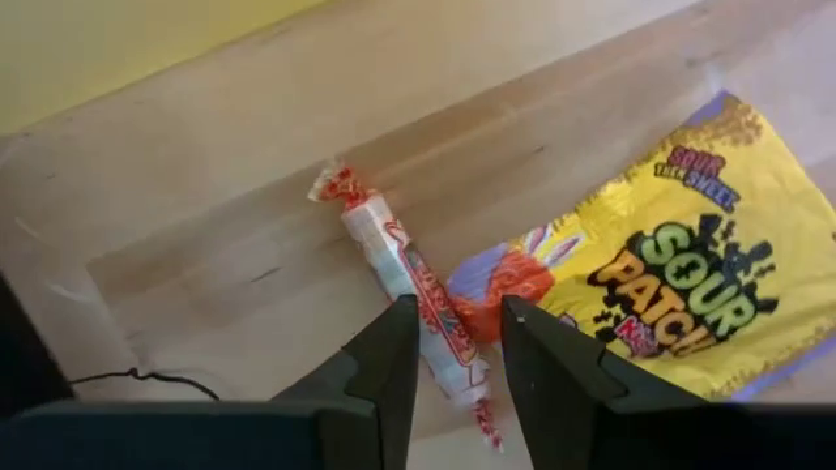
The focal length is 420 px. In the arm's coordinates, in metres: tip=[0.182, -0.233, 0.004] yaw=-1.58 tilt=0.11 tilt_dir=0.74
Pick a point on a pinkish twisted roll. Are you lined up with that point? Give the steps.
Pinkish twisted roll: pixel (416, 290)
Spot straight below the gripper: (461, 312)
Error right in the image ≈ -0.011 m
Error up in the image ≈ 0.006 m
Image right, in the arm's axes = (cos(yaw), sin(yaw)) = (cos(-1.58), sin(-1.58)) = (-0.009, -1.000)
Image up, in the arm's axes = (-sin(yaw), cos(yaw)) = (1.000, -0.009)
Move = error right × image right + error up × image up = -0.011 × (-0.009, -1.000) + 0.006 × (1.000, -0.009) = (0.006, 0.011) m
New position = tip + move = (0.182, -0.233) + (0.006, 0.011) = (0.188, -0.222) m
Length of the move = √(0.006² + 0.011²) = 0.013 m
Lined up (within 0.02 m)? 0.013 < 0.02, so yes
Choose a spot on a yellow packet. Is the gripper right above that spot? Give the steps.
Yellow packet: pixel (660, 283)
Spot straight below the gripper: (461, 312)
Error right in the image ≈ 0.050 m
Error up in the image ≈ 0.008 m
Image right, in the arm's axes = (cos(yaw), sin(yaw)) = (cos(-1.58), sin(-1.58)) = (-0.009, -1.000)
Image up, in the arm's axes = (-sin(yaw), cos(yaw)) = (1.000, -0.009)
Move = error right × image right + error up × image up = 0.050 × (-0.009, -1.000) + 0.008 × (1.000, -0.009) = (0.008, -0.050) m
New position = tip + move = (0.182, -0.233) + (0.008, -0.050) = (0.190, -0.283) m
Length of the move = √(0.008² + (-0.050)²) = 0.051 m
Lined up (within 0.02 m)? 0.051 ≥ 0.02, so no
